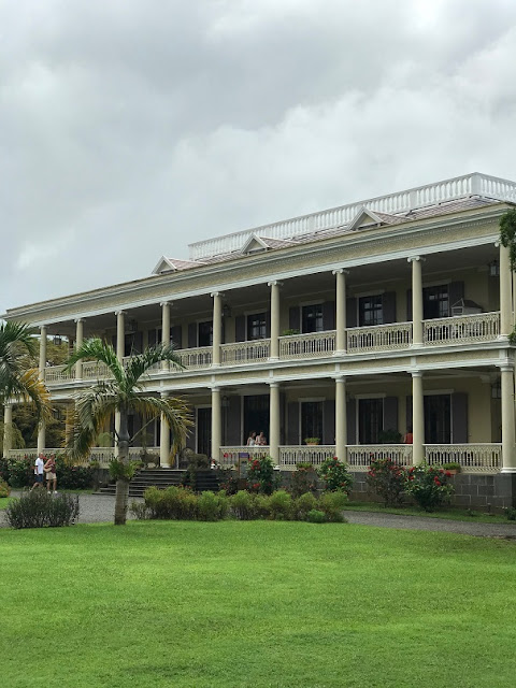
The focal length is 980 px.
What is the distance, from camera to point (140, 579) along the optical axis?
456 inches

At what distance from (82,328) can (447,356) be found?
18190mm

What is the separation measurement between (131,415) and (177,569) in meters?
27.8

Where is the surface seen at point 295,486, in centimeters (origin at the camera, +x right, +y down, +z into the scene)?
(103, 394, 2725)

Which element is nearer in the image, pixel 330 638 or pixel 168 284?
pixel 330 638

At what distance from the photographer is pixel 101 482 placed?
35.3m

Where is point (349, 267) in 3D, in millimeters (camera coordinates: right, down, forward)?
(2605, -2178, 27891)

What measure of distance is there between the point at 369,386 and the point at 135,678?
78.4ft

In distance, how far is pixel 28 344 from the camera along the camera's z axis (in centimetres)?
2384

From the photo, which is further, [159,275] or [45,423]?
[159,275]

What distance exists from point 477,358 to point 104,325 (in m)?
20.4

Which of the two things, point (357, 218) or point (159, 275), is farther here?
point (159, 275)

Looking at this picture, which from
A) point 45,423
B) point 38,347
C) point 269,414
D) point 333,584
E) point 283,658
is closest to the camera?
point 283,658

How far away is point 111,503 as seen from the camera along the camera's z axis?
2809 cm

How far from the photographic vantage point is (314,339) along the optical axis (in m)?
29.5

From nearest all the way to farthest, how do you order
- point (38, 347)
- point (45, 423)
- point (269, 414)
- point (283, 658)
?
point (283, 658)
point (45, 423)
point (269, 414)
point (38, 347)

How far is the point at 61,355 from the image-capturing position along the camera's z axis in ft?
162

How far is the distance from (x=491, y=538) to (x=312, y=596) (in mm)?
7907

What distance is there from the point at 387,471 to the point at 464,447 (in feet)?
6.74

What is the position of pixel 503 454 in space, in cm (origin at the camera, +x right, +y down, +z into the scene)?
(598, 268, 2397)

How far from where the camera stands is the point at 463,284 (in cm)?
2769

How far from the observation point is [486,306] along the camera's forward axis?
88.2ft

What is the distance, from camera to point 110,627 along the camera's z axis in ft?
29.1
